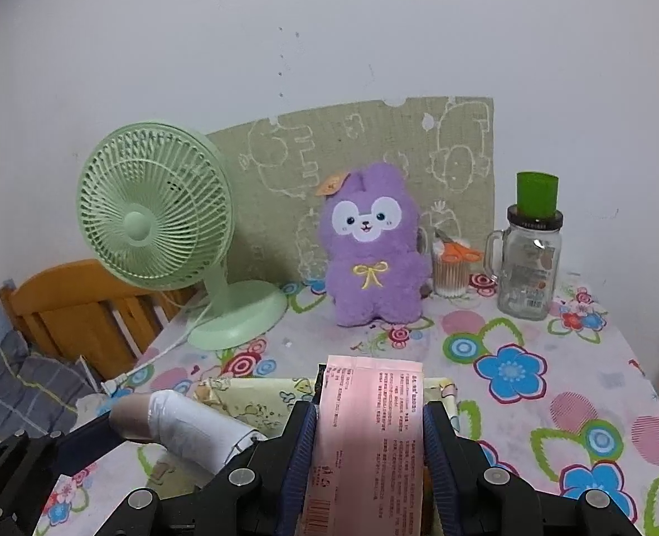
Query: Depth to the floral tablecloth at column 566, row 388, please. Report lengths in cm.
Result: 28.2 cm
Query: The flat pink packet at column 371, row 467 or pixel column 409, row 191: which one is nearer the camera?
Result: The flat pink packet at column 371, row 467
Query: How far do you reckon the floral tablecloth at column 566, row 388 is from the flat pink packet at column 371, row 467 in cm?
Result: 30.3 cm
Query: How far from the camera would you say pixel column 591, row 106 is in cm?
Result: 36.9 cm
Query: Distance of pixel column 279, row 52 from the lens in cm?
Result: 44.5 cm
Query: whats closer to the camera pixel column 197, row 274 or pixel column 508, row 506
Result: Pixel column 508, row 506
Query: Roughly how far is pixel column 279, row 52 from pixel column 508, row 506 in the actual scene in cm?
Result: 56.1 cm
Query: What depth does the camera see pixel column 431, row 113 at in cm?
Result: 44.7 cm
